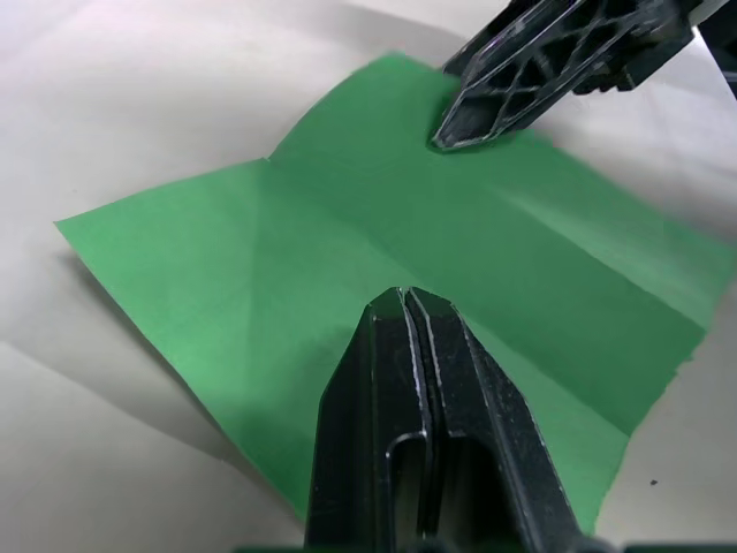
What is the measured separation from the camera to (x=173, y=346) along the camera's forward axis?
103 millimetres

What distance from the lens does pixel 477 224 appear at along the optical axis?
135 millimetres

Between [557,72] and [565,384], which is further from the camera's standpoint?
[557,72]

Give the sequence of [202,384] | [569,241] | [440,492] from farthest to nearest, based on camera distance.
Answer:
1. [569,241]
2. [202,384]
3. [440,492]

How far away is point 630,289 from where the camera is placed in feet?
0.42

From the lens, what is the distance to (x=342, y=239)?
0.410 ft

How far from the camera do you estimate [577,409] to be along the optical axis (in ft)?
0.36

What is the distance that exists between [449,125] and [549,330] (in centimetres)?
7.3

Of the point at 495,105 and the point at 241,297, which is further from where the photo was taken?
the point at 495,105

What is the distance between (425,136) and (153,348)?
0.11 m

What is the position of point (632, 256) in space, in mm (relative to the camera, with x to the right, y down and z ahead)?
(80, -6, 137)

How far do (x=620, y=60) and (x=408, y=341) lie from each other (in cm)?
14.1

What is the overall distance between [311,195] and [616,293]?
0.09m

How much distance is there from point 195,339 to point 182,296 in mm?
12

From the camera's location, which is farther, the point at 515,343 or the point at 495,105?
the point at 495,105

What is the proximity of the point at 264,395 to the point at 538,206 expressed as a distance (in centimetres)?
10.2

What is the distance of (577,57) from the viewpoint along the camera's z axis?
0.14 m

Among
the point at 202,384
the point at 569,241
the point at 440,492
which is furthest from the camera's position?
the point at 569,241

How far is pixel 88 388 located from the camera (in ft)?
0.36

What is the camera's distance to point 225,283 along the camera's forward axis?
11.0 centimetres

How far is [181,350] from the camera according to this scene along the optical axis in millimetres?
102

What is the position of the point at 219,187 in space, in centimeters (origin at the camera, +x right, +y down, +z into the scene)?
(-4.2, -2.5, 12.7)

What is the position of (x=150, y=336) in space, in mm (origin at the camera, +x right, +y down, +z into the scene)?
(-51, 14, 106)
